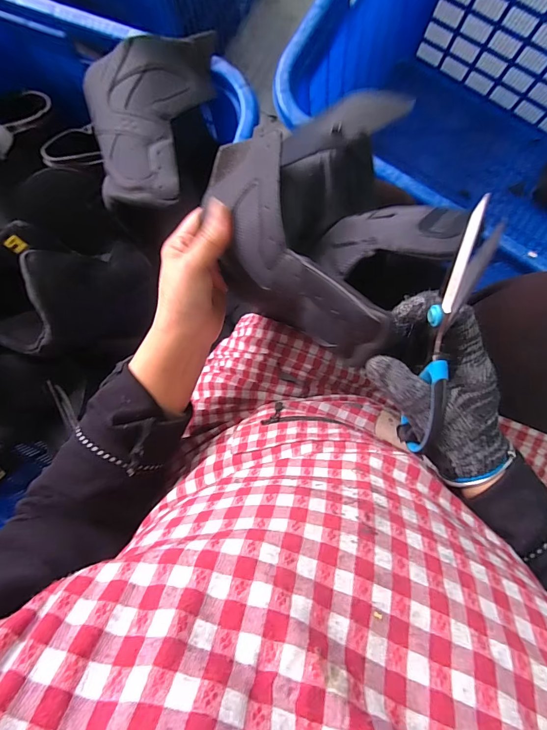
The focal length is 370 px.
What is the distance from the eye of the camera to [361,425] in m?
0.363

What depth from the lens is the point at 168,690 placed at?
0.124m

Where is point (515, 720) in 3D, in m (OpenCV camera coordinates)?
(0.094, 0.138, 0.144)

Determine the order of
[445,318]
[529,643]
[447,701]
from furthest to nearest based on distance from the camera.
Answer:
1. [445,318]
2. [529,643]
3. [447,701]

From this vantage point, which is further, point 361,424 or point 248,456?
point 361,424

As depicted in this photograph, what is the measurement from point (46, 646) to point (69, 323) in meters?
0.436

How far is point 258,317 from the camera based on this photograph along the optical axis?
0.450 meters

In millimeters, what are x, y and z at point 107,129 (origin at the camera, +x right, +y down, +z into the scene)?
(-210, -297, 469)

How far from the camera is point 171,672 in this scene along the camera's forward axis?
12.9 centimetres

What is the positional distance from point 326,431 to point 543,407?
0.284 metres

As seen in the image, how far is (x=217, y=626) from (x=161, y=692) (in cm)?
2.8

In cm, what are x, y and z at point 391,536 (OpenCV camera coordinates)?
(6.2, 9.0, 19.5)

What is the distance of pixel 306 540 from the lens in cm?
18.3

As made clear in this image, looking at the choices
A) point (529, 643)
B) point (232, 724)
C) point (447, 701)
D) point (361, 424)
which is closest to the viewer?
point (232, 724)

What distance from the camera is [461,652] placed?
0.521ft

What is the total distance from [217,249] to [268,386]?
0.159 meters

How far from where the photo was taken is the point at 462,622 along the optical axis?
168mm

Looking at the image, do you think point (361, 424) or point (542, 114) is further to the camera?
point (542, 114)

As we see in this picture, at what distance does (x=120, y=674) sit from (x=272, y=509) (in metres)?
0.094

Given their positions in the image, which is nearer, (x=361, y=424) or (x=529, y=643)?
(x=529, y=643)

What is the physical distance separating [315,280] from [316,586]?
19.8 cm

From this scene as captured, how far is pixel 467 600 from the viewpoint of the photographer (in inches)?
7.02

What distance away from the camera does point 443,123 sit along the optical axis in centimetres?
84.5
